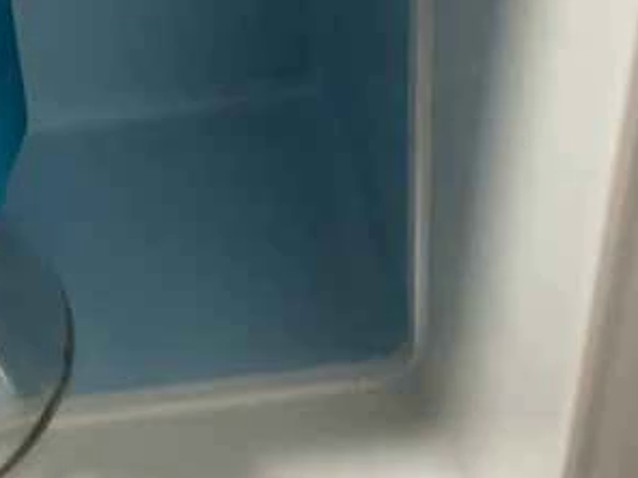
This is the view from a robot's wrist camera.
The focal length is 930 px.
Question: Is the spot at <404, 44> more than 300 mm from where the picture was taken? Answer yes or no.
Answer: No

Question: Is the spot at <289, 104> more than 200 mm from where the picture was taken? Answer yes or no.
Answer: Yes

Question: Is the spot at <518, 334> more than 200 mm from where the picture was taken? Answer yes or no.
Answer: No

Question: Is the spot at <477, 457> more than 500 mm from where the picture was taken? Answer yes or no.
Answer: No

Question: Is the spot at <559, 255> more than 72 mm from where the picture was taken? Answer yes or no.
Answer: Yes

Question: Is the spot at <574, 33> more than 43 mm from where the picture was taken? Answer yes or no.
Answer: Yes

